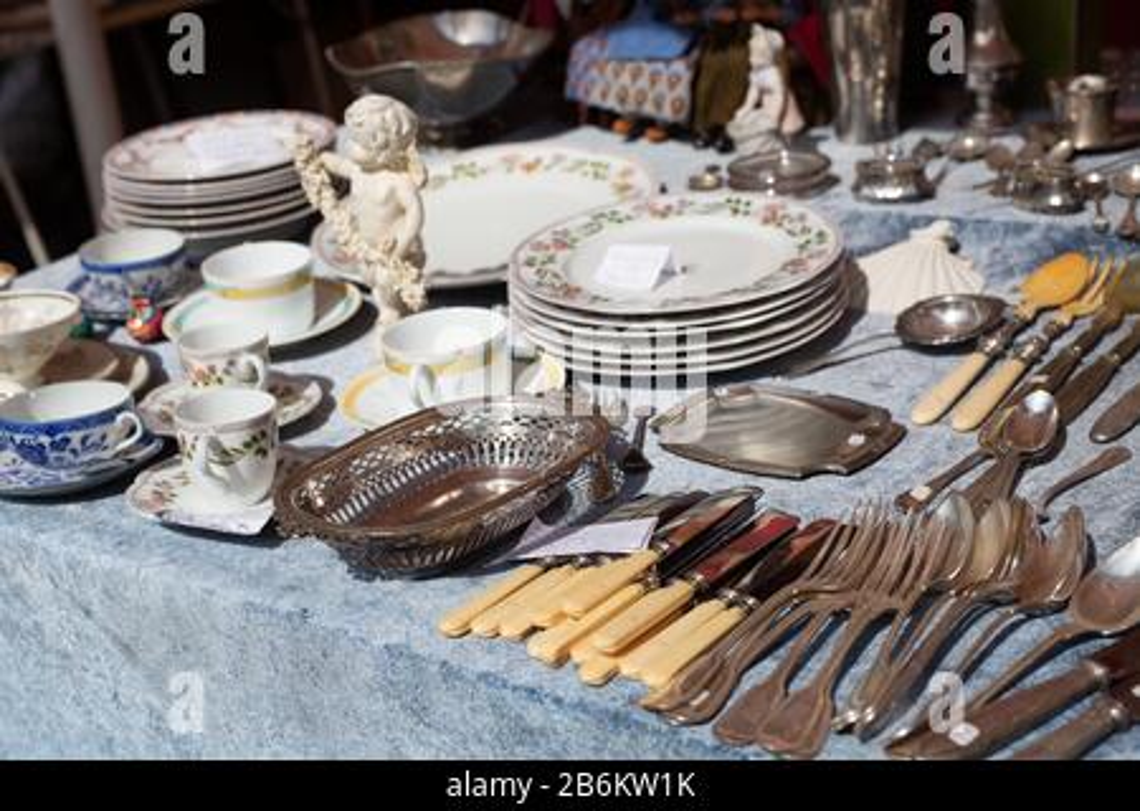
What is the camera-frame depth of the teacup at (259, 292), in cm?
119.3
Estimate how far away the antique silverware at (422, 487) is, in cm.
89.9
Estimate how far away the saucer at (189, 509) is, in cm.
93.2
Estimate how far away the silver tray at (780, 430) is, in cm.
98.6
